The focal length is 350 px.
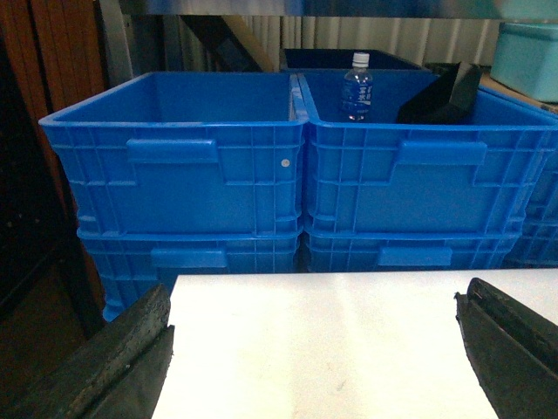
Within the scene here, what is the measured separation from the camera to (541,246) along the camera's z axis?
54.7cm

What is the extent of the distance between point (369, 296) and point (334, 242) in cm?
8.6

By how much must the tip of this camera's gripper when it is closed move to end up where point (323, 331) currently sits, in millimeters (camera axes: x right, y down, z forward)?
(33, 108, 306)

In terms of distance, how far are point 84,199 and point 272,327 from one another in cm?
28.7

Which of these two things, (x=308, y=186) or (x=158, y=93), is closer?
(x=308, y=186)

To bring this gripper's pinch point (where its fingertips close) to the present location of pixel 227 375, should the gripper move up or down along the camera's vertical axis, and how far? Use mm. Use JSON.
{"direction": "down", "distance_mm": 136}

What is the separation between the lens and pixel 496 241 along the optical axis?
49.8cm

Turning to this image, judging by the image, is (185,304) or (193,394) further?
(185,304)

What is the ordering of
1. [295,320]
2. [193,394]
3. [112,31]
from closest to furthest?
[193,394] < [295,320] < [112,31]

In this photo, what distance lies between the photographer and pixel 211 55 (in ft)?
3.77

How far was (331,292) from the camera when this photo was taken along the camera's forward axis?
0.46 meters

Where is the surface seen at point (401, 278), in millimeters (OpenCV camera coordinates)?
(158, 85, 487)

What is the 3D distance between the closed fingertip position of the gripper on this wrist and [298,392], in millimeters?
279

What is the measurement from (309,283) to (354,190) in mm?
137

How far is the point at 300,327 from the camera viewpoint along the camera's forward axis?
411mm

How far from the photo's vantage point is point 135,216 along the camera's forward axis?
0.46 meters

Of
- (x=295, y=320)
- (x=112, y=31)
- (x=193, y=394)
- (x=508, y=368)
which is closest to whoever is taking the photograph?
(x=508, y=368)

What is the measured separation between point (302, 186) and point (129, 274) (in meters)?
0.28

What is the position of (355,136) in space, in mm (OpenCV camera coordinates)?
(79, -95, 412)

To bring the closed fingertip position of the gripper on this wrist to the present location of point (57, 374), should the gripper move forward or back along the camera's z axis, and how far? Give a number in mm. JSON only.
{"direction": "back", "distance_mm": 30}

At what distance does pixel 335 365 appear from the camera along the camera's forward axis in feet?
1.20

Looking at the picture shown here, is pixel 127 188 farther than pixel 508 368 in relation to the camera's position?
Yes

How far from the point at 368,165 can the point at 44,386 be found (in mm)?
405

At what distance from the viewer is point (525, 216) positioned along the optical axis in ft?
1.72

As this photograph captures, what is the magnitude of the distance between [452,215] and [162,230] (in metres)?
0.39

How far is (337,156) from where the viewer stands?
0.43 m

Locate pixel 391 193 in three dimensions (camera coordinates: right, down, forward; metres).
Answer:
(0.134, -0.031, 0.455)
